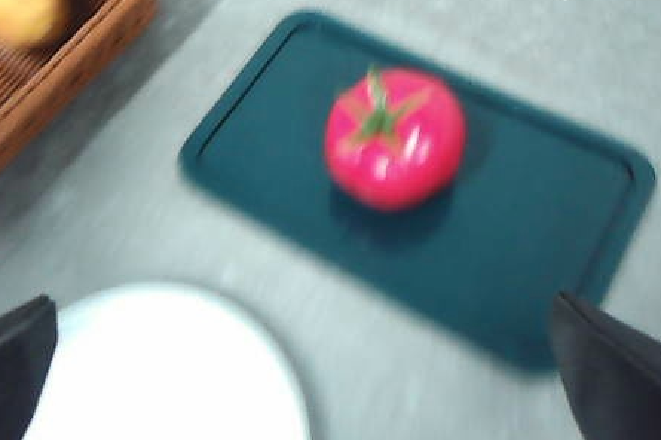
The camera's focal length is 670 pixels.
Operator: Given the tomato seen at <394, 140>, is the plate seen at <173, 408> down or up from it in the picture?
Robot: down
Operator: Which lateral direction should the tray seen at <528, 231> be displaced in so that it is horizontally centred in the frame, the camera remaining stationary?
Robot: left
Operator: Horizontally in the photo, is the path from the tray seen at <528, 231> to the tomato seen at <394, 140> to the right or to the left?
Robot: left
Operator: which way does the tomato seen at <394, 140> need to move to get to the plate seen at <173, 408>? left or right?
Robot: left
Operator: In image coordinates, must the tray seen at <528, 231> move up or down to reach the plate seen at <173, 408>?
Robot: down
